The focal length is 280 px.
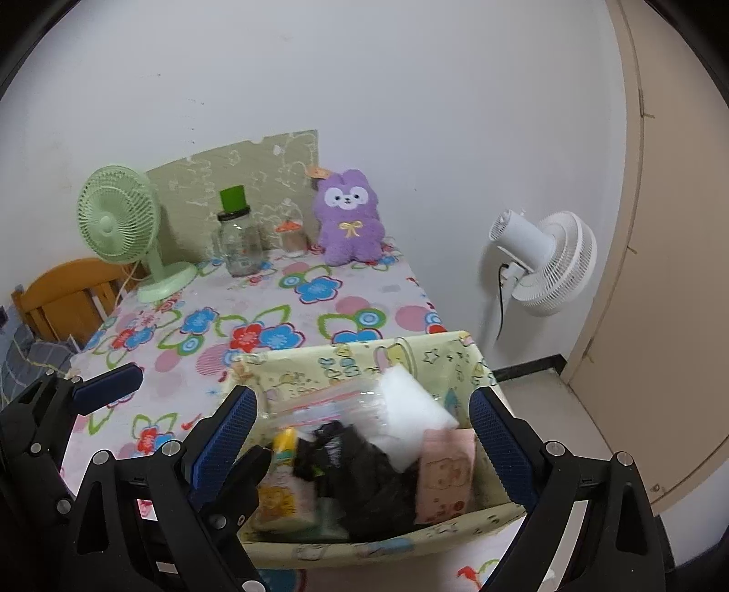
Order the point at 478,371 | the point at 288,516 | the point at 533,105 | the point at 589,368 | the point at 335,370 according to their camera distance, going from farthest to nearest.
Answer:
the point at 589,368
the point at 533,105
the point at 335,370
the point at 478,371
the point at 288,516

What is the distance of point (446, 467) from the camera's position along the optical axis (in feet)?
0.539

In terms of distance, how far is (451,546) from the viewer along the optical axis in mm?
92

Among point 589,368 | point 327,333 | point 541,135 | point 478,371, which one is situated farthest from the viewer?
point 589,368

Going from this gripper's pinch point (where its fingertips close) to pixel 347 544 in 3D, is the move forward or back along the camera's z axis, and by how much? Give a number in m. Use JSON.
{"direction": "back", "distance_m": 0.027}

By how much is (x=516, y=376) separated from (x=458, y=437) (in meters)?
1.205

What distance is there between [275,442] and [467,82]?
2.581 feet

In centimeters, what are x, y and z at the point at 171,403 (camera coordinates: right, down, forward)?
(-24.1, 11.5, 28.2)

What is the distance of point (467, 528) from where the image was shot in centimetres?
9.8

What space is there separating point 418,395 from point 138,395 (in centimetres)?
36.8

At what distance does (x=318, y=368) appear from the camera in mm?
217

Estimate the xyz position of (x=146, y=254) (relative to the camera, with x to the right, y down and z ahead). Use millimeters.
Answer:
(-496, -133, 497)

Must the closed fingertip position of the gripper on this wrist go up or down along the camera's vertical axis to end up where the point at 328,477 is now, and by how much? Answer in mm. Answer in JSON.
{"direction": "down", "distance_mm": 66}

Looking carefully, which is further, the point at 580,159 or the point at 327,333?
the point at 580,159

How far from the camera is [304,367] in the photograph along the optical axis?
0.215m

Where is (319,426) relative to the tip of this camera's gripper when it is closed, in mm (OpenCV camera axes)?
(-32, 45, 59)

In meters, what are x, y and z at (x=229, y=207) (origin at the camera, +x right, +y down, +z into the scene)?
(-0.258, -0.204, 0.477)

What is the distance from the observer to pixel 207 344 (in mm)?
375

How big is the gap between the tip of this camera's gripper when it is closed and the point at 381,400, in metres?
0.074

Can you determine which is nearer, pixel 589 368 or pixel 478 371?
pixel 478 371

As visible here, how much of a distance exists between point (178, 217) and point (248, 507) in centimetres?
73.2

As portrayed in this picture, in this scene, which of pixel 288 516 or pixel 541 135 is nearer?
pixel 288 516

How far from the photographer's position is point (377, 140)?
1.827 ft

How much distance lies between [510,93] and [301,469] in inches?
34.03

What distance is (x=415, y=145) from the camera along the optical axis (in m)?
0.570

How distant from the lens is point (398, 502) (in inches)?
5.91

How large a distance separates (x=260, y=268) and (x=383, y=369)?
445 mm
